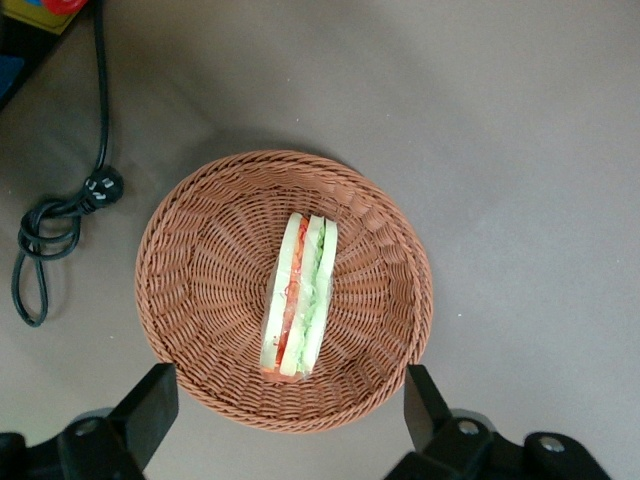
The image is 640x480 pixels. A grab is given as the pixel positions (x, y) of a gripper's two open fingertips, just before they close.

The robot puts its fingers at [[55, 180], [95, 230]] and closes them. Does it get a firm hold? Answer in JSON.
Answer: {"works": true}

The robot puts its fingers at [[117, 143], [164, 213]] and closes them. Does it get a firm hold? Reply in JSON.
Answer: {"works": false, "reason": "misses"}

